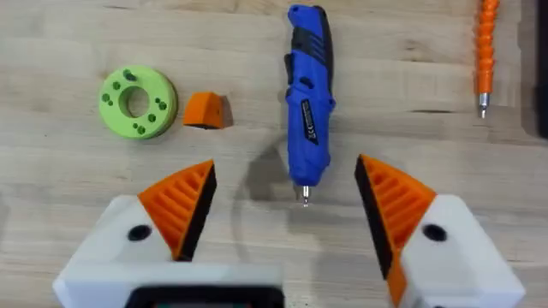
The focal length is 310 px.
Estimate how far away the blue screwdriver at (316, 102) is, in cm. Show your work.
Actual size ≈ 5.6 cm
Edges: (287, 104), (335, 102)
Apparent size = √((335 − 287)² + (104 − 102)²) = 48 px
Depth = focal length × actual size / apparent size = 310 × 5.6 / 48 = 36.2 cm
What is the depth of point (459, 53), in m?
0.38
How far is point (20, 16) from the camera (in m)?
0.40
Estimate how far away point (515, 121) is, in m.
0.37
